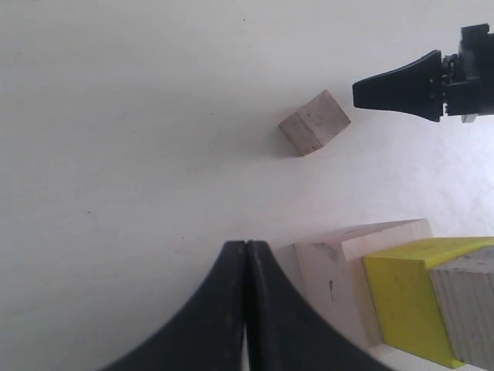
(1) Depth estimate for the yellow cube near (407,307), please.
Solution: 23.5 cm
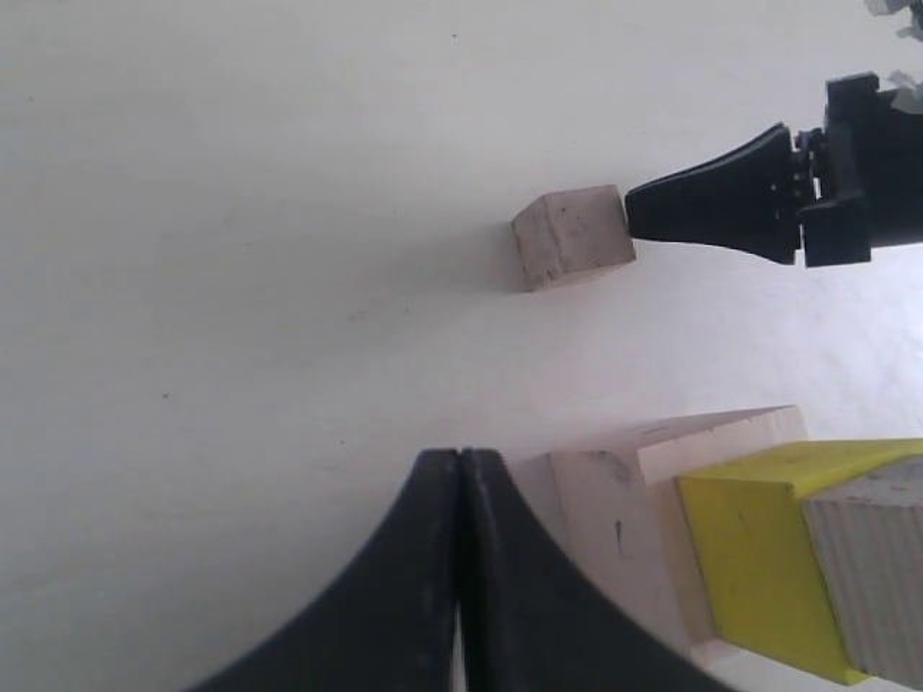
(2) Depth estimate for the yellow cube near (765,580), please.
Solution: 23.3 cm
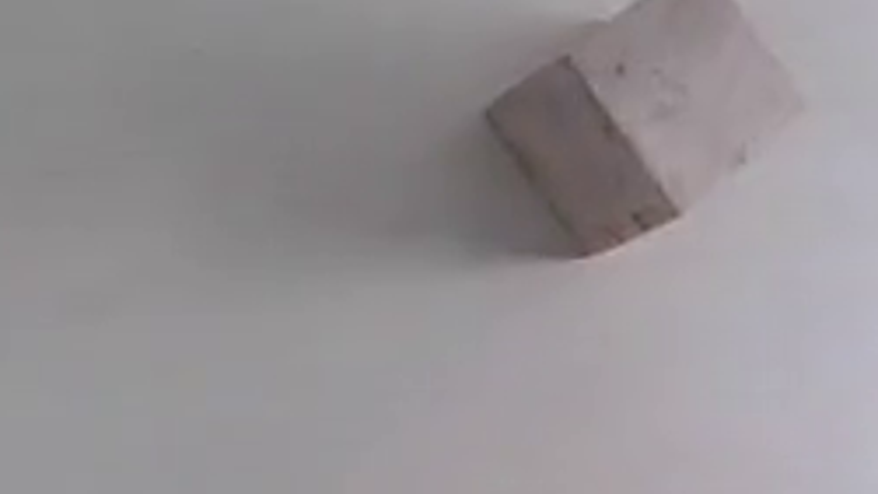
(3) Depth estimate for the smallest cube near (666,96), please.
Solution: 33.4 cm
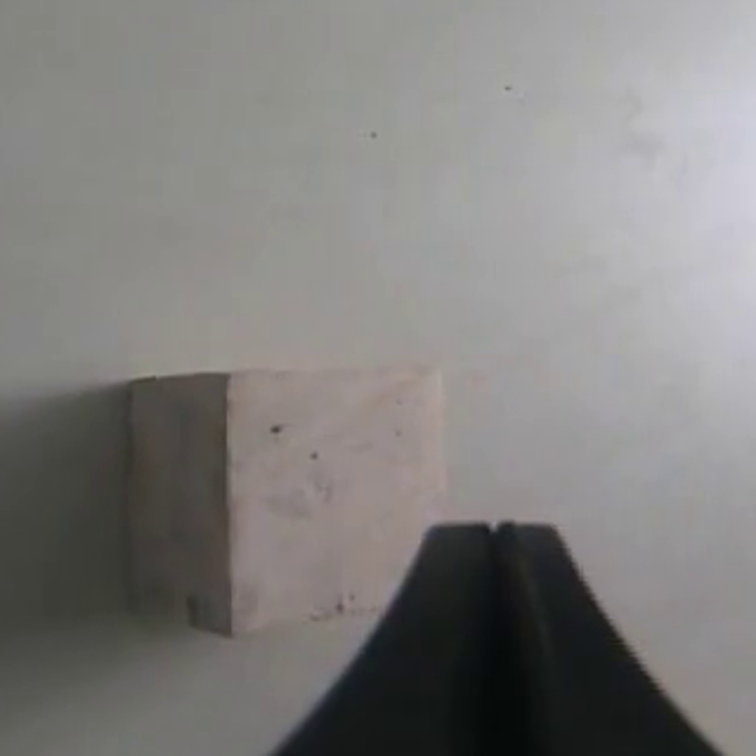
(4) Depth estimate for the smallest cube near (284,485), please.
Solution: 17.7 cm
